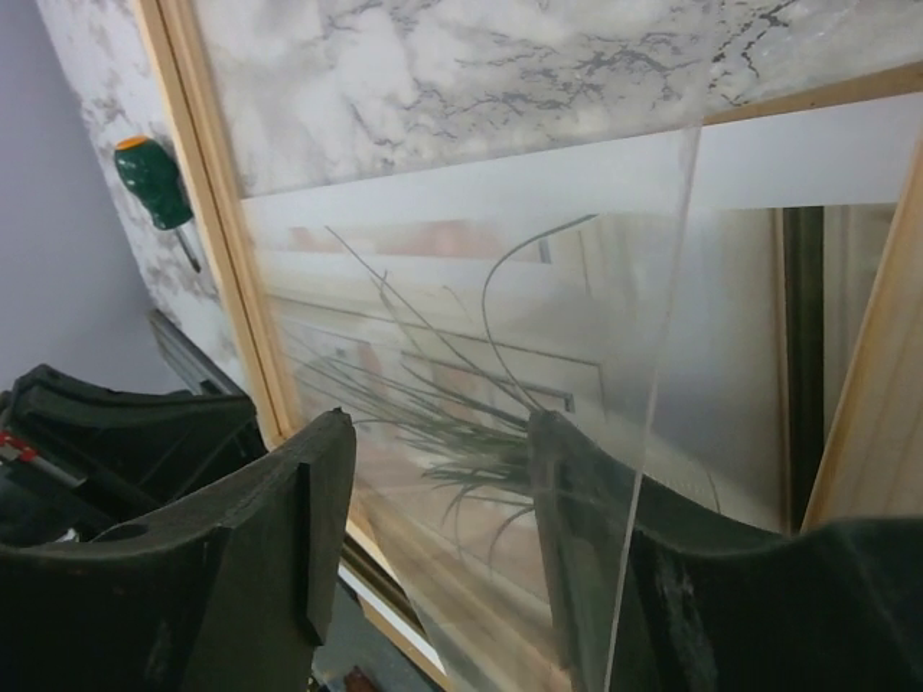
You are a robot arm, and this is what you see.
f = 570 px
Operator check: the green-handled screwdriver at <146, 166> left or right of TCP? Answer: The answer is left.
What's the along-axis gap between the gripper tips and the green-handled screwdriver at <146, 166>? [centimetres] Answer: Around 24.9 centimetres forward.
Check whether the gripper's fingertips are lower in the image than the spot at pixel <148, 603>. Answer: No.
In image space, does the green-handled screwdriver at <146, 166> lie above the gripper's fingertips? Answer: Yes.
